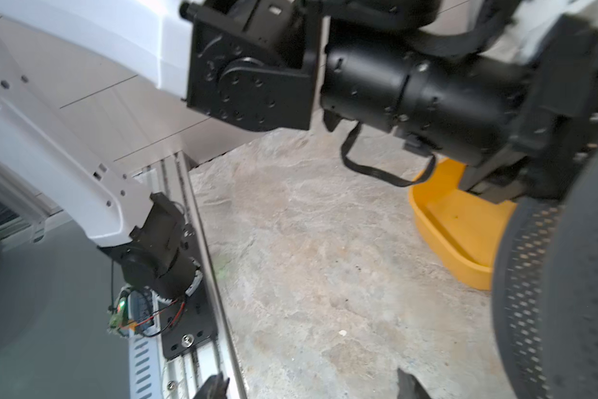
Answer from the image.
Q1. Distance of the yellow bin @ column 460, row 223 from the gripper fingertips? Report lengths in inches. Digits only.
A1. 16.1

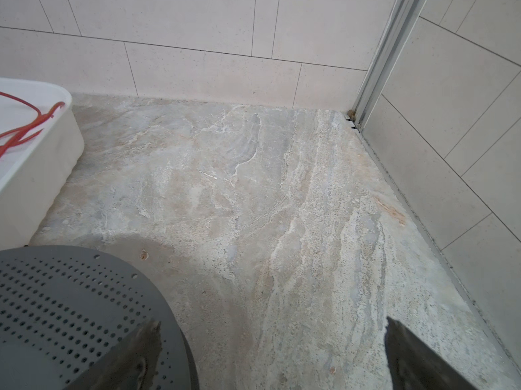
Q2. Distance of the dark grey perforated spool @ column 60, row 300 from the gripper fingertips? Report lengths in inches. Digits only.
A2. 5.1

